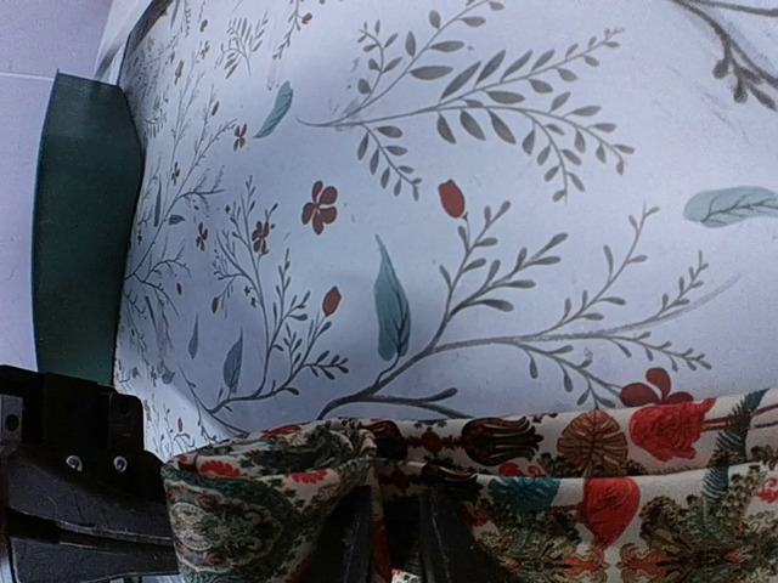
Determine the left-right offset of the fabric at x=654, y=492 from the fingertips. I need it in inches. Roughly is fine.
2 inches to the right
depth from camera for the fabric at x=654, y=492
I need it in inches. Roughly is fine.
about 2 inches
